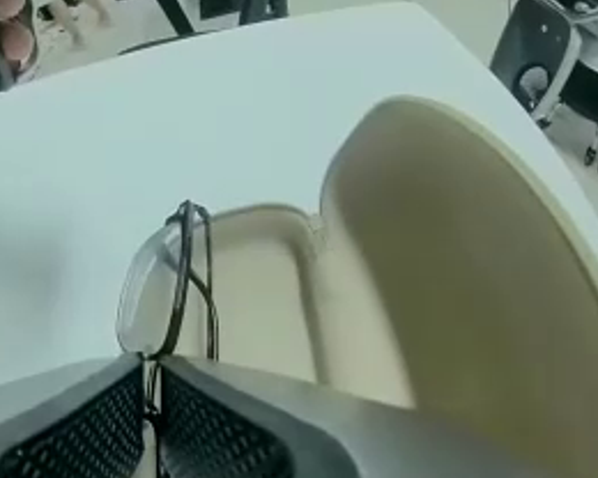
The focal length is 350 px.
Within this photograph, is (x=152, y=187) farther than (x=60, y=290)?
Yes

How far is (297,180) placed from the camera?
0.221 meters

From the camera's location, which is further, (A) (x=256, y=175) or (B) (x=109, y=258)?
(A) (x=256, y=175)

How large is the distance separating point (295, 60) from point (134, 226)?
20.4 centimetres

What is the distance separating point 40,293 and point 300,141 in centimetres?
20.0

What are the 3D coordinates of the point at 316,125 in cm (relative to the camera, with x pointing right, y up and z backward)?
(1.5, 7.9, -24.9)

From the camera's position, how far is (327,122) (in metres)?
0.249

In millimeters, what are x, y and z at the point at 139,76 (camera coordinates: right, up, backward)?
(-150, 164, -299)

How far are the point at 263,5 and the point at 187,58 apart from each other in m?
0.367

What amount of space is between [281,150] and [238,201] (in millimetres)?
50

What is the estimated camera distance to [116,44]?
199.3cm

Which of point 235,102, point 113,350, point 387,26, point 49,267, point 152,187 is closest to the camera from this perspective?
point 113,350

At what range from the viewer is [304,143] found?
0.239 metres

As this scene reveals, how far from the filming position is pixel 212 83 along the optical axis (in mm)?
282

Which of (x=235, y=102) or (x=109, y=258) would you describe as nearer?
(x=109, y=258)

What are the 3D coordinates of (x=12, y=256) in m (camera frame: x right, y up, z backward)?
(-0.194, -0.019, -0.187)

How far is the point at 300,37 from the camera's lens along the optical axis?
31.4 centimetres

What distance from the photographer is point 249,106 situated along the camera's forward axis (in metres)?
0.263

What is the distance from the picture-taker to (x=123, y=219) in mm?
206

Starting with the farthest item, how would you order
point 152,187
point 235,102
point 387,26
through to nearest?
1. point 387,26
2. point 235,102
3. point 152,187

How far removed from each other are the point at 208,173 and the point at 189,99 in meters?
0.092

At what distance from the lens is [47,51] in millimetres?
2110

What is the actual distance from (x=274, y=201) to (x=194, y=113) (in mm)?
113
